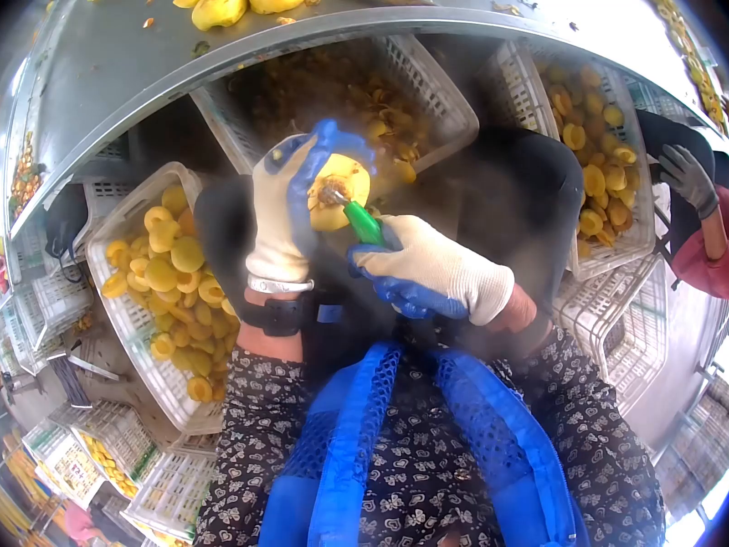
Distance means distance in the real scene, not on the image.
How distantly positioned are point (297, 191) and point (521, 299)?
0.198 meters

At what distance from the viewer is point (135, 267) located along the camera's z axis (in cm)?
41.4

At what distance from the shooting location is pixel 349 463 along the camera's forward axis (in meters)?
0.131

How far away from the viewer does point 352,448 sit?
14.4 centimetres

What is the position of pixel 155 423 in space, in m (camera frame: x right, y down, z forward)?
(-0.890, 0.639, 0.817)

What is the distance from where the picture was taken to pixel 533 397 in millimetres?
224

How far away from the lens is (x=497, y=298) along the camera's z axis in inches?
7.76

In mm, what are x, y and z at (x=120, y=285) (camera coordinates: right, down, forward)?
(-529, 20, 436)

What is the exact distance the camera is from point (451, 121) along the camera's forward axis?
1.373 ft

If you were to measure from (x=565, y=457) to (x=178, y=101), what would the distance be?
109.4 cm

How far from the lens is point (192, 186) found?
385 millimetres

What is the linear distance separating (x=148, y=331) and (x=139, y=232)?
0.805ft

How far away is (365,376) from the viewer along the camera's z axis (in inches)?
8.23

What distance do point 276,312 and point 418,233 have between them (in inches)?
5.53

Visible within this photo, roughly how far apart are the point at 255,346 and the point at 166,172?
0.361 metres

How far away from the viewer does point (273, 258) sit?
0.752 ft

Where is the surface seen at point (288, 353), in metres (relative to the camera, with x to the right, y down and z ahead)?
(-0.075, 0.079, 0.263)

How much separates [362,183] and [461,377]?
0.605ft
